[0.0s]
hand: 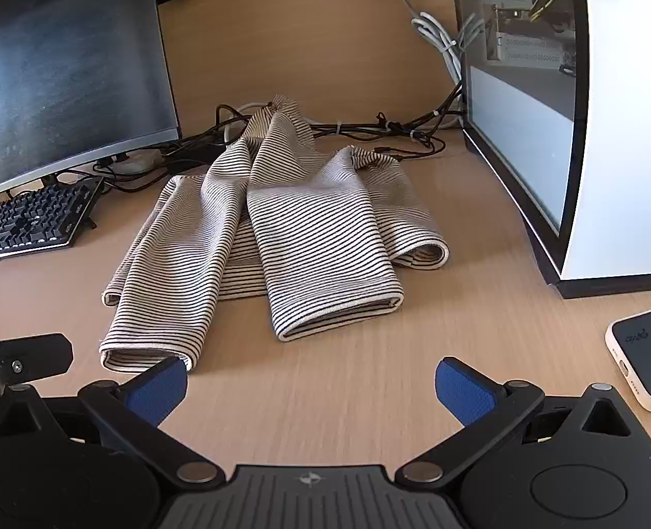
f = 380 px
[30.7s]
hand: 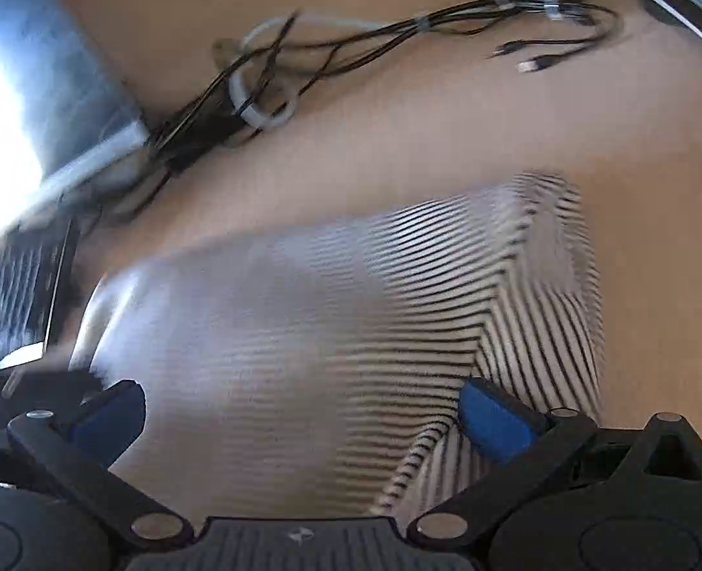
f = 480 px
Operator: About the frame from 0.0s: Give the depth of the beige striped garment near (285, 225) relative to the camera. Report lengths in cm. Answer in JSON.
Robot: {"value_cm": 31.5}
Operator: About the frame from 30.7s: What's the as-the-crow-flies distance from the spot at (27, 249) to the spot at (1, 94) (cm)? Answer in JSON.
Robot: {"value_cm": 18.4}
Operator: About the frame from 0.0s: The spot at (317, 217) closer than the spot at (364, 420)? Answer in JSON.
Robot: {"value": false}
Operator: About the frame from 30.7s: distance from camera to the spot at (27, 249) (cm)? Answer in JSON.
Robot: {"value_cm": 40.3}
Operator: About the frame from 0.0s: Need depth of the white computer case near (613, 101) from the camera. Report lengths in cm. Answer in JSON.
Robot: {"value_cm": 16.0}
